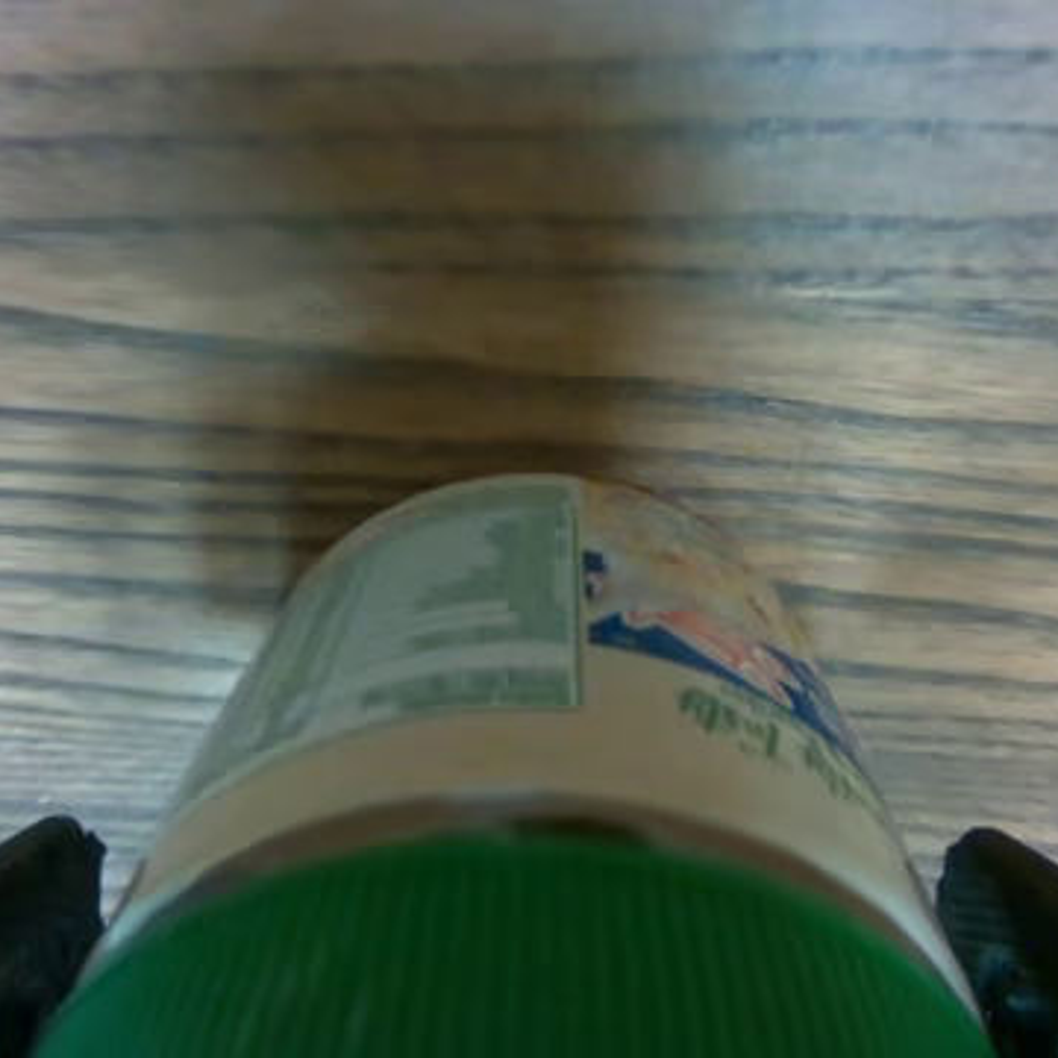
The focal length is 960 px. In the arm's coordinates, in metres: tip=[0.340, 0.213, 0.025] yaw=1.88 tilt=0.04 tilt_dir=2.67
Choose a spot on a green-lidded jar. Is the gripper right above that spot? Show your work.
Green-lidded jar: pixel (527, 847)
Spot straight below the gripper: (540, 704)
Error right in the picture ≈ -0.001 m
Error up in the picture ≈ 0.030 m (as if seen from straight overhead; perspective puts the point's pixel below the landing spot)
Picture right, in the arm's axes = (cos(yaw), sin(yaw)) = (cos(1.88), sin(1.88)) = (-0.304, 0.953)
Picture up, in the arm's axes = (-sin(yaw), cos(yaw)) = (-0.953, -0.304)
Move = error right × picture right + error up × picture up = -0.001 × (-0.304, 0.953) + 0.030 × (-0.953, -0.304) = (-0.028, -0.010) m
New position = tip + move = (0.340, 0.213) + (-0.028, -0.010) = (0.312, 0.203) m
Length of the move = √((-0.028)² + (-0.010)²) = 0.030 m
Lined up (within 0.02 m)? 0.030 ≥ 0.02, so no
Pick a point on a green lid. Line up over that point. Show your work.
Green lid: pixel (448, 944)
Spot straight below the gripper: (540, 704)
Error right in the picture ≈ -0.006 m
Error up in the picture ≈ 0.028 m (as if seen from straight overhead; perspective puts the point's pixel below the landing spot)
Picture right, in the arm's axes = (cos(yaw), sin(yaw)) = (cos(1.88), sin(1.88)) = (-0.304, 0.953)
Picture up, in the arm's axes = (-sin(yaw), cos(yaw)) = (-0.953, -0.304)
Move = error right × picture right + error up × picture up = -0.006 × (-0.304, 0.953) + 0.028 × (-0.953, -0.304) = (-0.025, -0.014) m
New position = tip + move = (0.340, 0.213) + (-0.025, -0.014) = (0.315, 0.199) m
Length of the move = √((-0.025)² + (-0.014)²) = 0.029 m
Lined up before moving (within 0.02 m)? 0.029 ≥ 0.02, so no
